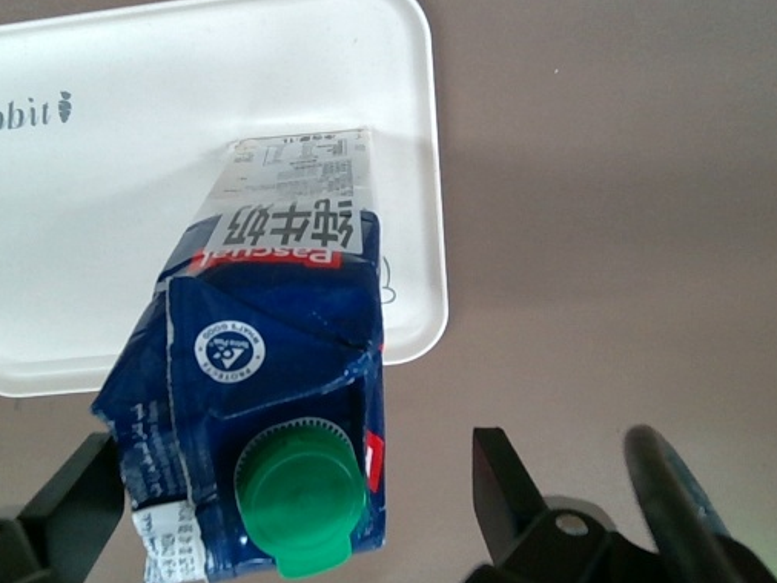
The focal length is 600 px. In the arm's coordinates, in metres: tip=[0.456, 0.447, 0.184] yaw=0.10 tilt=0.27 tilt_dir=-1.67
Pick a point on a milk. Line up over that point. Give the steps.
Milk: at (264, 382)
Where the gripper would land: (297, 439)
Gap right in the image: about -0.006 m
Gap up in the image: about 0.027 m
Image right, in the arm's axes = (cos(yaw), sin(yaw)) = (cos(0.10), sin(0.10)) = (0.995, 0.100)
Image up, in the arm's axes = (-sin(yaw), cos(yaw)) = (-0.100, 0.995)
Move = gap right * image right + gap up * image up = -0.006 * (0.995, 0.100) + 0.027 * (-0.100, 0.995) = (-0.009, 0.026) m
Target = tip + move = (0.456, 0.447) + (-0.009, 0.026) = (0.447, 0.473) m
Distance to move = sqrt((-0.009)^2 + 0.026^2) = 0.028 m
Lined up already (within 0.02 m)? 0.028 >= 0.02, so no
